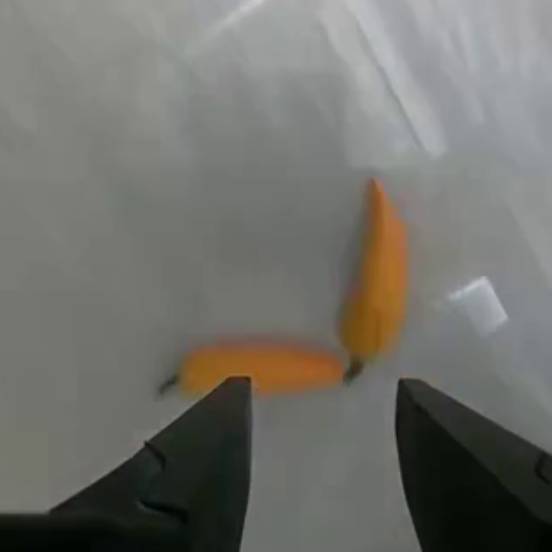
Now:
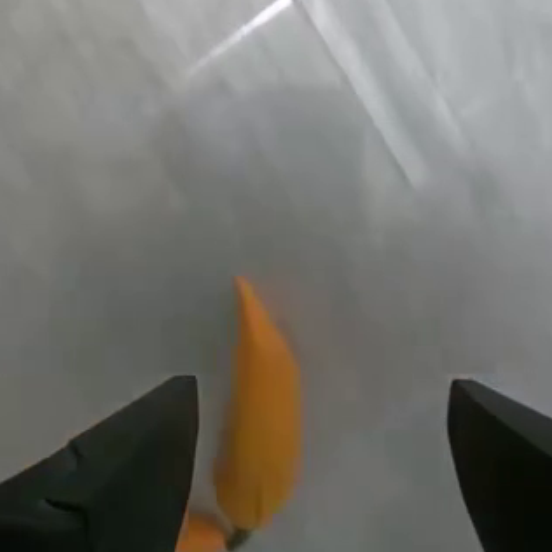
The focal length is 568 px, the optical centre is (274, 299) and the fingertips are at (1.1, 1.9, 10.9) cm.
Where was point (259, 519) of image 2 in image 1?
[377, 348]
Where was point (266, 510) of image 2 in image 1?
[383, 341]
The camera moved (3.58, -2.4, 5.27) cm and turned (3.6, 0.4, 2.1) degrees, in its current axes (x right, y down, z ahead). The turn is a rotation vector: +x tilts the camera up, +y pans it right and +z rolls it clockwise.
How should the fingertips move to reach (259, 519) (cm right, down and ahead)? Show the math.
Same point in image 1: (377, 348)
Lens distortion: small
Without the rotation = (377, 348) rotated by (-3.6, -0.4, -2.1) degrees = (376, 380)
Parallax in y = 380 - 519 = -139 px
Pixels from centre = 380 - 299 = 81 px
Depth = (focal length · move down - pixels from centre · move ahead) / parallax = (568 · (-2.4) - 81 · 5.27) / (-139) = (-1363.2 - 426.87) / (-139) = -1790.07 / (-139) = 12.9 cm
Right of the camera = (x - centre x) · depth / focal length = (259 - 274) · 12.9 / 568 = -0.3 cm
Down from the camera = (y - centre y) · depth / focal length = (519 - 299) · 12.9 / 568 = 5.0 cm
Offset = (right, down, depth) - fingertips = (-0.3, 5.0, 12.9) - (1.1, 1.9, 10.9) = (-1.4, 3.1, 2.0) cm
Between the fingers? no
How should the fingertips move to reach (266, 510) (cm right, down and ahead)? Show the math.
Same point in image 1: (383, 341)
Lens distortion: small
Without the rotation = (383, 341) rotated by (-3.6, -0.4, -2.1) degrees = (382, 373)
Parallax in y = 373 - 510 = -137 px
Pixels from centre = 373 - 299 = 74 px
Depth = (focal length · move down - pixels from centre · move ahead) / parallax = (568 · (-2.4) - 74 · 5.27) / (-137) = (-1363.2 - 389.98) / (-137) = -1753.18 / (-137) = 12.8 cm
Right of the camera = (x - centre x) · depth / focal length = (266 - 274) · 12.8 / 568 = -0.2 cm
Down from the camera = (y - centre y) · depth / focal length = (510 - 299) · 12.8 / 568 = 4.8 cm
Offset = (right, down, depth) - fingertips = (-0.2, 4.8, 12.8) - (1.1, 1.9, 10.9) = (-1.3, 2.9, 1.9) cm
Between the fingers? no
